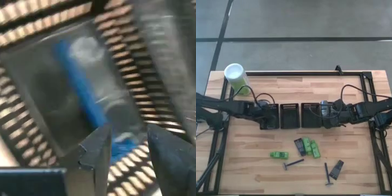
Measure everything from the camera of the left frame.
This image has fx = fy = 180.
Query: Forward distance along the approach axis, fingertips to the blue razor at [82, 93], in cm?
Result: Looks like 5.5 centimeters.
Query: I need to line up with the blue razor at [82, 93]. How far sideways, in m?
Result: Estimate: 0.038 meters to the left.
